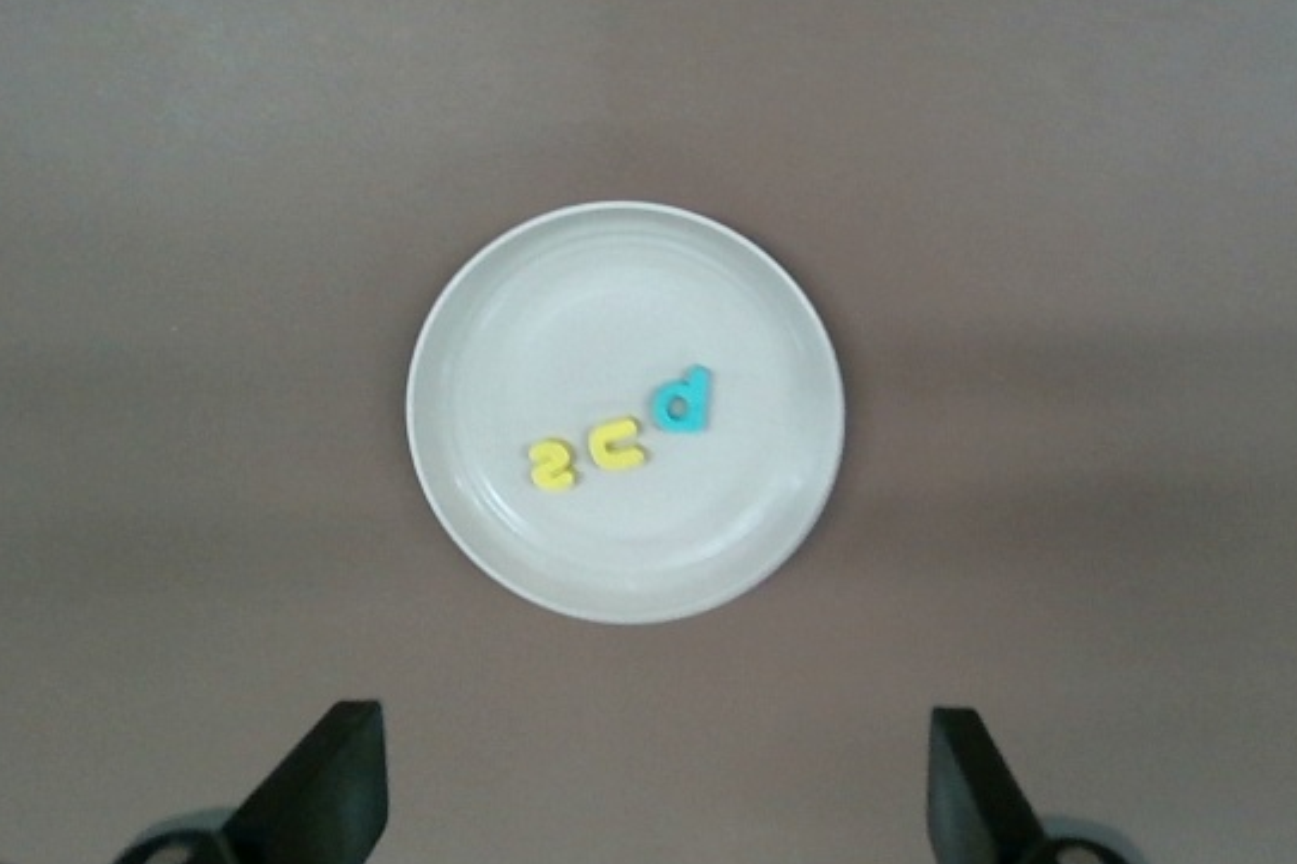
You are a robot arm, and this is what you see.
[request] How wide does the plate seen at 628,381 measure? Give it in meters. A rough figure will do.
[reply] 0.20 meters
